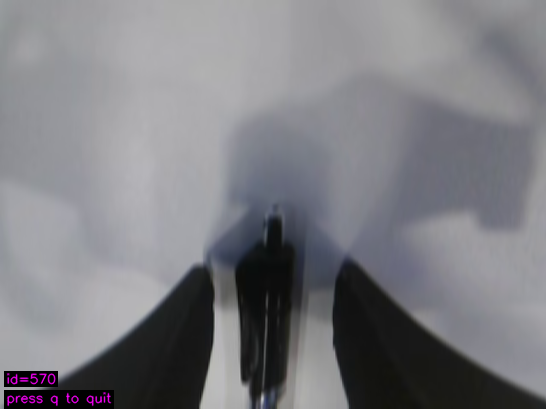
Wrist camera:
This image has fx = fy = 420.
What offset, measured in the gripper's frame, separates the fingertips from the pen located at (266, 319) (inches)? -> left by 0.0, down by 0.3, back by 0.3
